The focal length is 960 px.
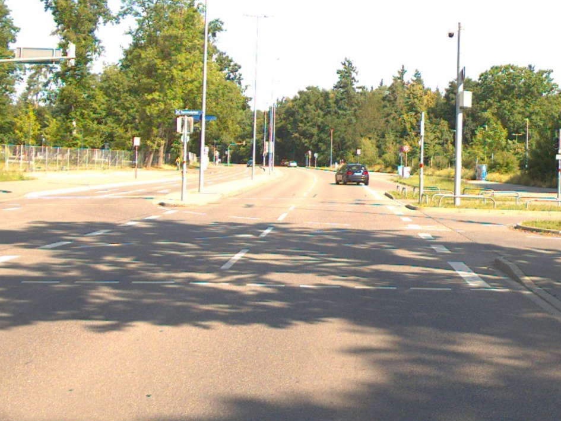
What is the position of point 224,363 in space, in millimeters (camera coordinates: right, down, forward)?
(-420, 1109, 7480)

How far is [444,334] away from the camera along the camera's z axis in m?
8.55

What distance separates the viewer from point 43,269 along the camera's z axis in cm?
1380

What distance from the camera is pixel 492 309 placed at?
1004cm

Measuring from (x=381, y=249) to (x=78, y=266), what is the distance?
18.1 ft

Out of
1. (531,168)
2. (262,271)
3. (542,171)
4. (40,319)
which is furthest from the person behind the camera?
(531,168)

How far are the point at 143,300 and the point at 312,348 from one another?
328 centimetres

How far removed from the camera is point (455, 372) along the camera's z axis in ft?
23.1

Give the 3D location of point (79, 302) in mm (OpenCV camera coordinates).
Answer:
(-2139, 931, 10608)

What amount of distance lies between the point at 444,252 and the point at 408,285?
4680mm

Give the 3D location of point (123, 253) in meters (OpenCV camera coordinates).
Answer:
(-2.55, 0.66, 16.10)

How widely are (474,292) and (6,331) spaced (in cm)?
536

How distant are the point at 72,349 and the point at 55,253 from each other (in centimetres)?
813

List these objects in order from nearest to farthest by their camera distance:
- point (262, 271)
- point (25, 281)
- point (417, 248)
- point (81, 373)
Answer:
point (81, 373) → point (25, 281) → point (262, 271) → point (417, 248)

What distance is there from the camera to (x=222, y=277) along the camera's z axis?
12.7 metres

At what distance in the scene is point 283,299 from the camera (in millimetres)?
10872

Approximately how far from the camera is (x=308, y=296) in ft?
35.7

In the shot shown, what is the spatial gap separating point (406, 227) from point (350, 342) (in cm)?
1484

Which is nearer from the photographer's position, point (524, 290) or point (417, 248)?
point (524, 290)

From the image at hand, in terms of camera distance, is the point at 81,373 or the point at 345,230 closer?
the point at 81,373

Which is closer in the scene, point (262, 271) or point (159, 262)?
point (262, 271)

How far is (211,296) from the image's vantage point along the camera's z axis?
430 inches

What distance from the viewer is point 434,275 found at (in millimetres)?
13115
